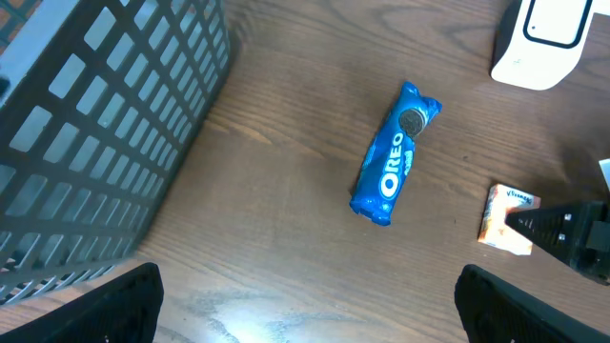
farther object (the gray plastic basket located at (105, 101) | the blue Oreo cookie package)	blue Oreo cookie package
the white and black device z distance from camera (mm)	392
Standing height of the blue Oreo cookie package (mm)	36
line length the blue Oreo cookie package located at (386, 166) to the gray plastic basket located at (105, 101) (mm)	296
